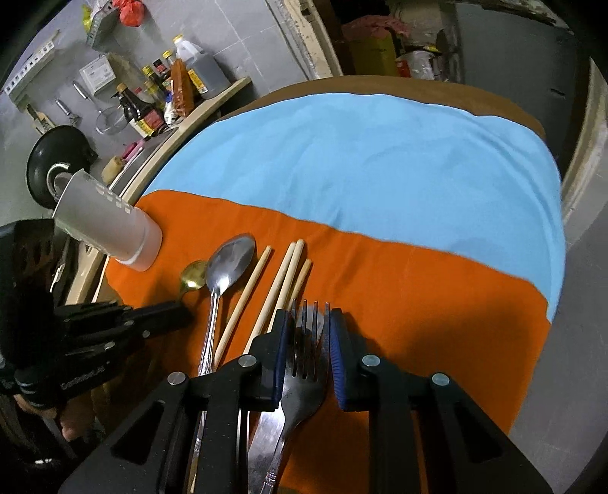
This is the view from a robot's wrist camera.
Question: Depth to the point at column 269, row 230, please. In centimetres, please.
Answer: Approx. 17 cm.

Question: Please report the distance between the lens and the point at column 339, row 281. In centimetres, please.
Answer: Approx. 13 cm.

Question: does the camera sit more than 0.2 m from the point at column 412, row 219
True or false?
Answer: False.

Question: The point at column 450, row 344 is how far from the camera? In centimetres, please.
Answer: Approx. 9 cm.

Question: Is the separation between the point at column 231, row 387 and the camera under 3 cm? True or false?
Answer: False.

